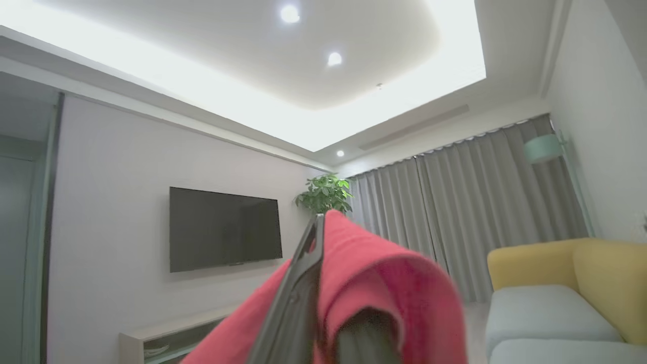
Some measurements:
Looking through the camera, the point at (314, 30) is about 168.8 cm away.
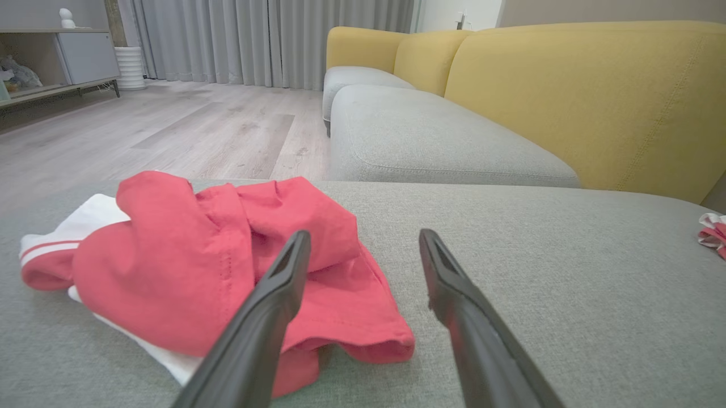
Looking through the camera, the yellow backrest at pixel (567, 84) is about 73.0 cm away.
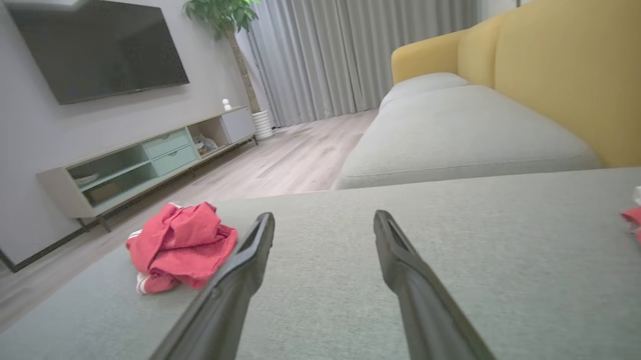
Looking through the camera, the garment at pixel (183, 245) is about 32.8 cm away.
